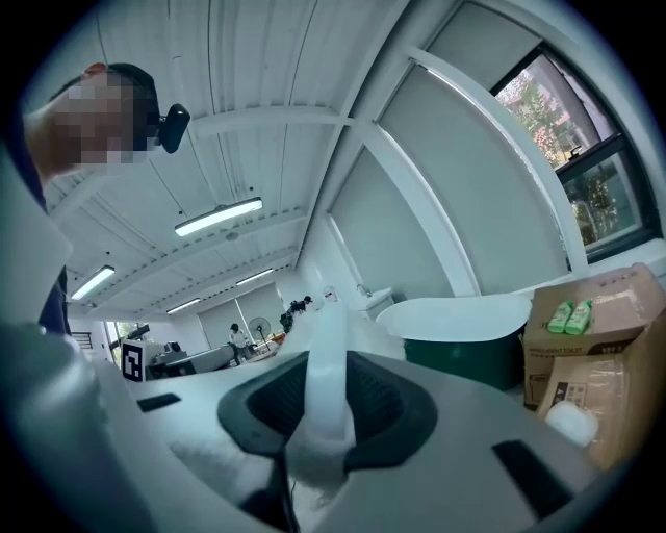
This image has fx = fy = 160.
Input: What's the camera's distance to the surface at (304, 229)?
Output: 3.5m
Input: What's the camera's distance to the surface at (241, 350)?
Output: 3.4m
Input: What's the camera's distance to the surface at (339, 240)?
Output: 2.8m
Input: What's the camera's distance to the surface at (443, 319)?
Output: 1.3m
Input: What's the camera's distance to the surface at (356, 199)?
Output: 2.1m
